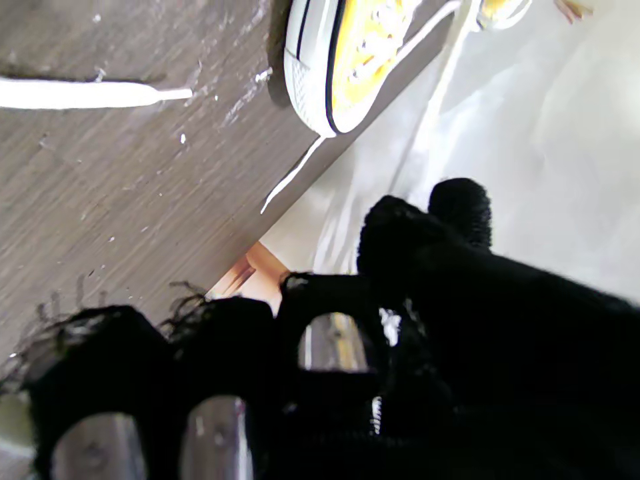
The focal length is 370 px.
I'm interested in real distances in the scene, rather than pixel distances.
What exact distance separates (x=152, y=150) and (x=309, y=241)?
0.36m

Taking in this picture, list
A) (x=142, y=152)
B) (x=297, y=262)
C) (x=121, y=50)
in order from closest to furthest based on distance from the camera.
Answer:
(x=121, y=50)
(x=142, y=152)
(x=297, y=262)

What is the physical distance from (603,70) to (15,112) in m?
0.75

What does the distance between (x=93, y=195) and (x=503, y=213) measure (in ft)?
1.84

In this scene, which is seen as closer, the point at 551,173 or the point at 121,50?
the point at 121,50

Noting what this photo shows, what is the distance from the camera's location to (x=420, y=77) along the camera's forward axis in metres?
0.56

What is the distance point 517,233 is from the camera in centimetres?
58.5

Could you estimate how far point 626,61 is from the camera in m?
0.60

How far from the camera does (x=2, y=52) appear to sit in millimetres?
97

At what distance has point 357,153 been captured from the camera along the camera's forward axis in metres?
0.55

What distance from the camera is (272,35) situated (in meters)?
0.20

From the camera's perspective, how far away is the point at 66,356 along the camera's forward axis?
6.3 centimetres

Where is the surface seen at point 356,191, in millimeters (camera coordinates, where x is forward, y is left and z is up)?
(547, -51, 71)

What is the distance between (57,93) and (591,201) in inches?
27.19

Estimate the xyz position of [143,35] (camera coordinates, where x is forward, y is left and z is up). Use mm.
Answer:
(133, 68, 79)

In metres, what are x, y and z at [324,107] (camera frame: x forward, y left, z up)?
(0.240, -0.002, 0.086)

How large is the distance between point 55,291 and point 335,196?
394 millimetres

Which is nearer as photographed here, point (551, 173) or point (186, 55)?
point (186, 55)

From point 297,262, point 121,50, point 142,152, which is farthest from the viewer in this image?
point 297,262

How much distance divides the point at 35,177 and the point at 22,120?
3.1 centimetres

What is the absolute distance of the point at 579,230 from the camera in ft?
1.95

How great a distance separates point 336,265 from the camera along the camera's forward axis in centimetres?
54.2
